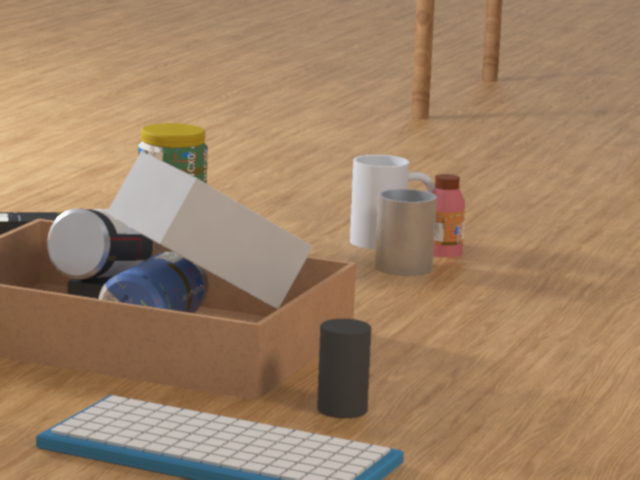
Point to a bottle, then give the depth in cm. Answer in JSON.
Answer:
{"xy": [448, 216], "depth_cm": 266.8}

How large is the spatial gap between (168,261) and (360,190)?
0.438 meters

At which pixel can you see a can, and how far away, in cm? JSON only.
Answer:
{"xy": [95, 245], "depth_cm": 231.9}

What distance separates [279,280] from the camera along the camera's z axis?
225.4 cm

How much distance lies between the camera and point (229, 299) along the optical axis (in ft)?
7.913

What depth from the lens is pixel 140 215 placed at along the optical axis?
87.84 inches

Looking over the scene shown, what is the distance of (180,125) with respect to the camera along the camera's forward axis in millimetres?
2680

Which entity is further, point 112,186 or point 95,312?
point 112,186

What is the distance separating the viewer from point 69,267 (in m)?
2.330

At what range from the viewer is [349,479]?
189.0cm

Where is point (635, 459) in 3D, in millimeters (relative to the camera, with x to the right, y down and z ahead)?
(286, 199, 2015)

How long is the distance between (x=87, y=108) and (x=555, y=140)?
28.81 inches

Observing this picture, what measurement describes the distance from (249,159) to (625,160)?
0.556 metres

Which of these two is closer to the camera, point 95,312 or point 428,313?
point 95,312

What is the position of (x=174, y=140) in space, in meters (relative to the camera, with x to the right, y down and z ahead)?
(-0.172, -0.117, 2.621)

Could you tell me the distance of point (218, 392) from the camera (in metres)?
2.150

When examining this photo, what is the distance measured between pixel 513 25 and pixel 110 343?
2416 mm

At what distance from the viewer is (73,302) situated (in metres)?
2.188

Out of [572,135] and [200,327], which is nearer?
[200,327]
